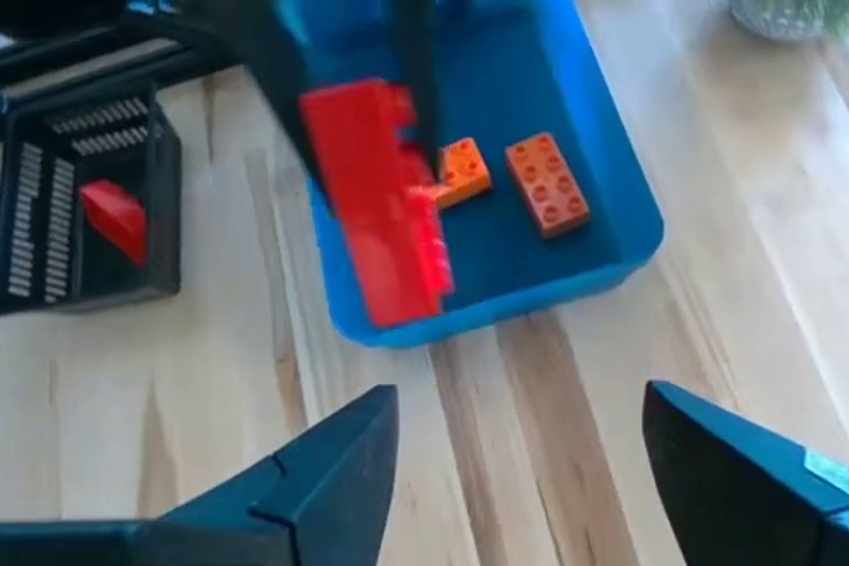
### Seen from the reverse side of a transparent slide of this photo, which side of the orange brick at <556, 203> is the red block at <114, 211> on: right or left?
right

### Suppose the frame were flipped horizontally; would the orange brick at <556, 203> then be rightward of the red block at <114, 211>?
no

